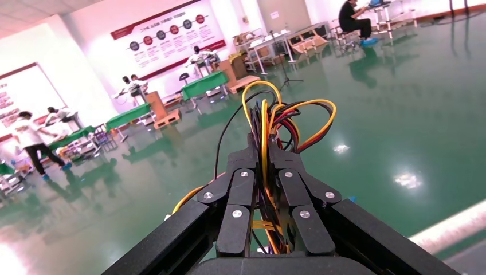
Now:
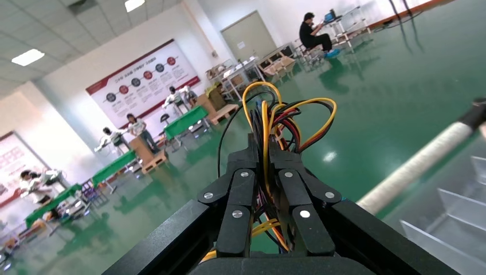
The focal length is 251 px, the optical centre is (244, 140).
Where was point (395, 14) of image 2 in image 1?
[450, 9]
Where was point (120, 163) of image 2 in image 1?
[134, 114]
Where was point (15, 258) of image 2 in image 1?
[28, 182]
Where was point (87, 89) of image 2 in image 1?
[112, 33]
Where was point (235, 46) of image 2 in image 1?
[268, 15]
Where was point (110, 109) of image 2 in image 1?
[132, 58]
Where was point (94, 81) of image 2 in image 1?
[120, 26]
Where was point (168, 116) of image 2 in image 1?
[187, 76]
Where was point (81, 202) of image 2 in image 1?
[92, 144]
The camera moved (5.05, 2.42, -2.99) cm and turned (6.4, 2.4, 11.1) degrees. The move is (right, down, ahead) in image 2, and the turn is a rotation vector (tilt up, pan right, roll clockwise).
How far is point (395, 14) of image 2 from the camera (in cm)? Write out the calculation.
Match in image 1: (450, 9)
Lens distortion: small
Corrected for the turn = (450, 9) rotated by (-6.4, -2.4, -11.1) degrees = (399, 14)
Parallax in x = 399 - 395 = 4 px, too small to triangulate
Estimated depth: about 566.6 cm
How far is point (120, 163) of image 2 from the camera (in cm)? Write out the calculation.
Match in image 1: (134, 114)
Lens distortion: small
Corrected for the turn = (134, 114) rotated by (-6.4, -2.4, -11.1) degrees = (121, 165)
Parallax in y = 165 - 163 = 2 px, too small to triangulate
Estimated depth: about 614.3 cm
